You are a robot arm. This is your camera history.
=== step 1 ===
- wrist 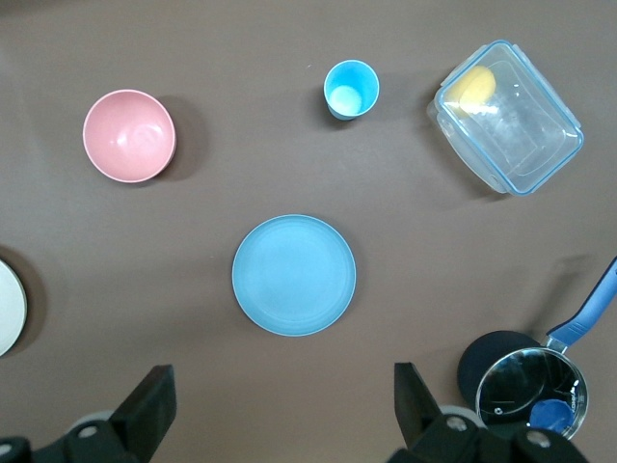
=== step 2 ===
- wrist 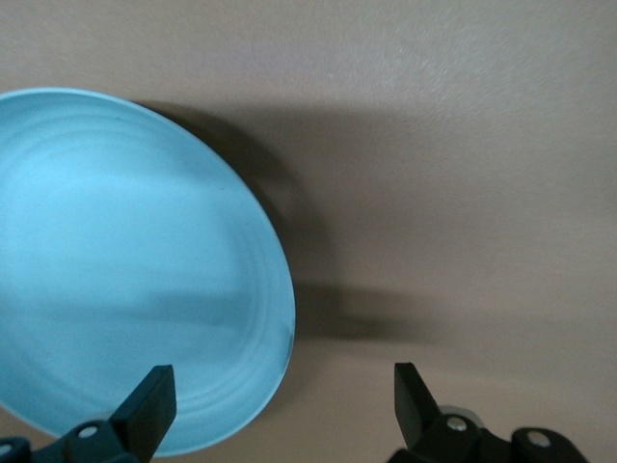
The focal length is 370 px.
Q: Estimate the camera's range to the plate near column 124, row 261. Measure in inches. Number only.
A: 7.9
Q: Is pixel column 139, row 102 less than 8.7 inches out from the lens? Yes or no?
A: Yes
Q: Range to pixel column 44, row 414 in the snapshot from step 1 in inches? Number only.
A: 25.3
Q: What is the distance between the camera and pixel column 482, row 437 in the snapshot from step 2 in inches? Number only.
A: 3.9
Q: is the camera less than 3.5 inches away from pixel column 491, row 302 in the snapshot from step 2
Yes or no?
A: No
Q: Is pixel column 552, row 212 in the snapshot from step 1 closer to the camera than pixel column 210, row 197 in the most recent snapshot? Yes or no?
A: No
